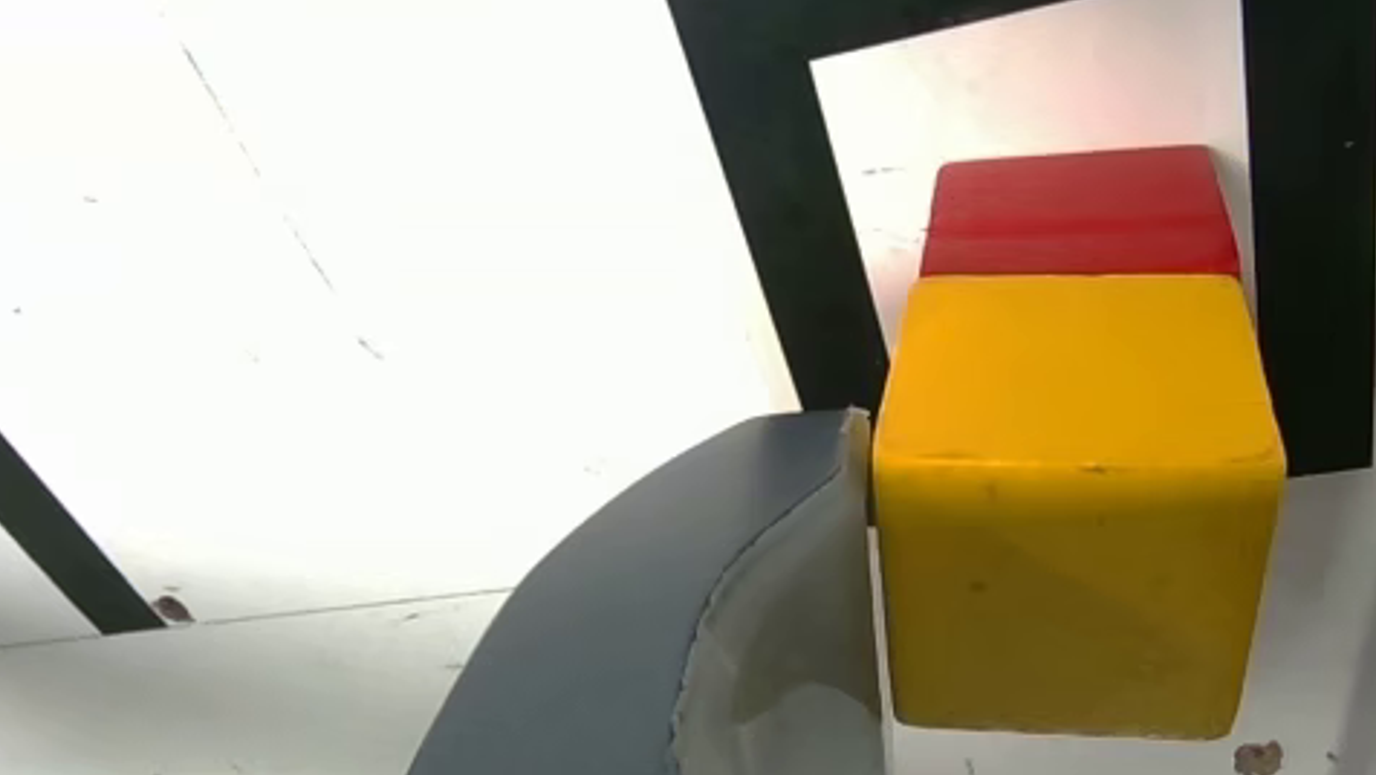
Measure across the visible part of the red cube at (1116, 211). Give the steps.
True size ≈ 4.0 cm
Opposite edges: (932, 211), (1227, 211)
Size in the image = 1227 − 932 = 295 px
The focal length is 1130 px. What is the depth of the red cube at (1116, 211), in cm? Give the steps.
Distance = focal length × true size / size in the image = 1130 × 4.0 / 295 = 15.3 cm
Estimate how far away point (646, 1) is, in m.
0.164
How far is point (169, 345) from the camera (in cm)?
21.4
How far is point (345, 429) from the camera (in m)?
0.222
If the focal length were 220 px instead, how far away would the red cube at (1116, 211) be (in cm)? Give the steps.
Distance = focal length × true size / size in the image = 220 × 4.0 / 295 = 3.0 cm
